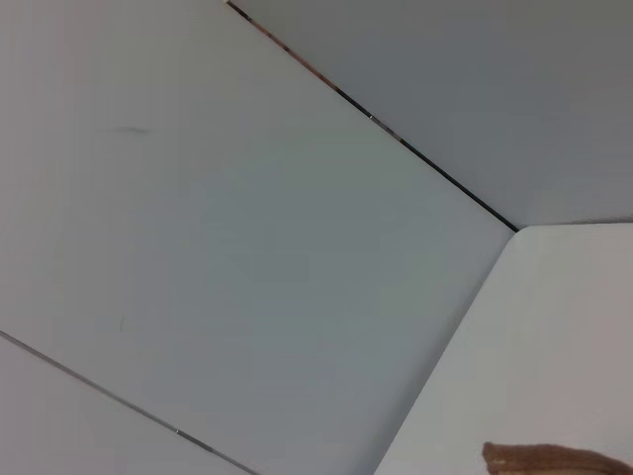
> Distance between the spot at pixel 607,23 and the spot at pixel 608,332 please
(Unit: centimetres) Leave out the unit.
25.6
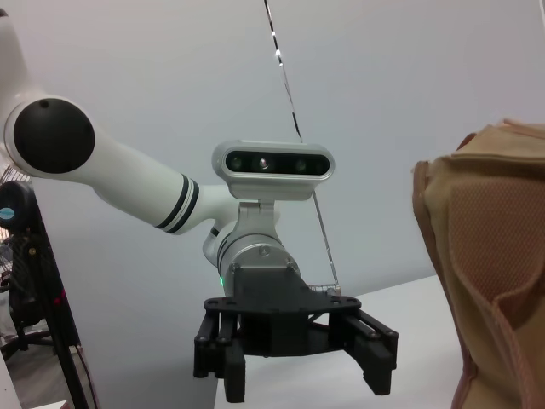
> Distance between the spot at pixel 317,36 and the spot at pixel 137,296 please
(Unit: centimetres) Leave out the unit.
49.3
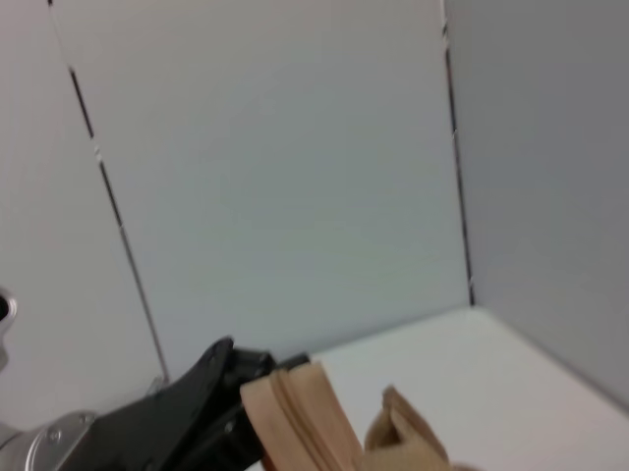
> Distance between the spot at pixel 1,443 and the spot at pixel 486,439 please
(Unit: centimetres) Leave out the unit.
39.5
